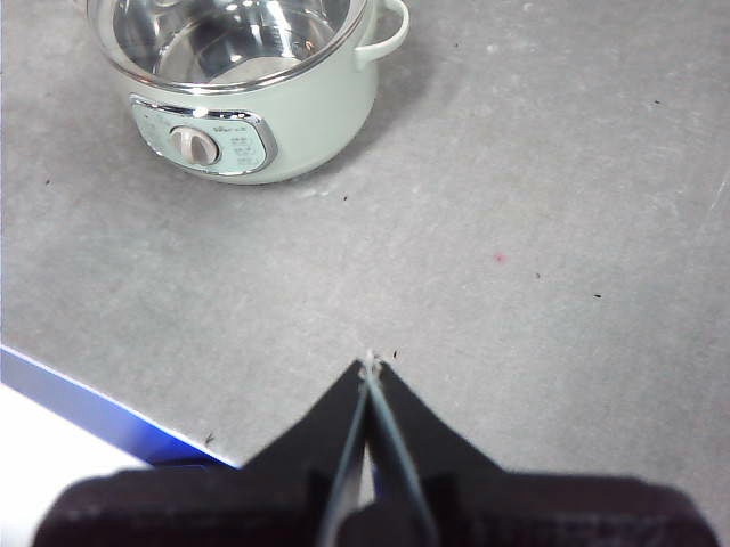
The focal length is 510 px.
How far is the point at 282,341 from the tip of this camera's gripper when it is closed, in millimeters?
317

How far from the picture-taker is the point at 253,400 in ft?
1.372

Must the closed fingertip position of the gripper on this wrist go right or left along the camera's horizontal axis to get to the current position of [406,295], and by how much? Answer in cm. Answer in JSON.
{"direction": "right", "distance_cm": 2.9}

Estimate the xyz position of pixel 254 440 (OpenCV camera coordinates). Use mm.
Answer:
(-94, 133, 405)

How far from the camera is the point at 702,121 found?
0.526 m

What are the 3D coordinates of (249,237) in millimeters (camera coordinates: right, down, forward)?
(-117, -32, 483)

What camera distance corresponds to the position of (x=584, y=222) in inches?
18.90

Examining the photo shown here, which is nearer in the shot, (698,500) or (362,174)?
(698,500)

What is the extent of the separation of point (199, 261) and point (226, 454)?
17.4 cm

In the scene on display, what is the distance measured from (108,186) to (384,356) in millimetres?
321

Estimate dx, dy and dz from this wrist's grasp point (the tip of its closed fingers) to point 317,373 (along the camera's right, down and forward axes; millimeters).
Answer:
(-47, 58, 293)

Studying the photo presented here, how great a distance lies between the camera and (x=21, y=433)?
408 millimetres

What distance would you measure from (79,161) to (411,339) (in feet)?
1.245

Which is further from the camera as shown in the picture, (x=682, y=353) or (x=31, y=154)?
(x=31, y=154)

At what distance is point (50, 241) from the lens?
19.04 inches

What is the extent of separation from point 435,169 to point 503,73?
148 mm

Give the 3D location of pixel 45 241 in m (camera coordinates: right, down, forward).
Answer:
(-0.308, -0.029, 0.484)

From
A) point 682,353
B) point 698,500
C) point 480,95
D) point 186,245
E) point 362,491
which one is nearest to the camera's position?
point 362,491

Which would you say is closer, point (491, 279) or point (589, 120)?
point (491, 279)

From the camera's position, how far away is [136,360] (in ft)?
1.422

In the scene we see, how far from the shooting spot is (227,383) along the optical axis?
0.425 meters

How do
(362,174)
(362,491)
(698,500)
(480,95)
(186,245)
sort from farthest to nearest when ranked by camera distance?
(480,95) > (362,174) > (186,245) > (698,500) > (362,491)

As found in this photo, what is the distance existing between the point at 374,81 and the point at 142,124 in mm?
211

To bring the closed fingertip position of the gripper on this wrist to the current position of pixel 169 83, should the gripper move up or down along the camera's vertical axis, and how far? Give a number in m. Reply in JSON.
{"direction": "up", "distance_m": 0.168}

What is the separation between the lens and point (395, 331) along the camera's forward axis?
1.446 ft

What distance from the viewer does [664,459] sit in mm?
391

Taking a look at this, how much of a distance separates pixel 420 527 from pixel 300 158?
41.6cm
